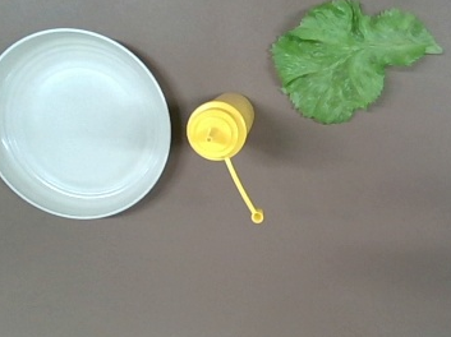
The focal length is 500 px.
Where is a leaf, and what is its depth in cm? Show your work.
Position in the image: (331, 60)
Edge pixels: (289, 95), (402, 11)
Apparent size = √((402 - 289)² + (95 - 11)²) = 141 px
True size ≈ 14.2 cm
Distance from the camera = focal length · true size / apparent size = 500 · 14.2 / 141 = 50.4 cm
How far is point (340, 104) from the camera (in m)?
0.521
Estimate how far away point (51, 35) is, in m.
0.486
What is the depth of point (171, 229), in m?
0.560
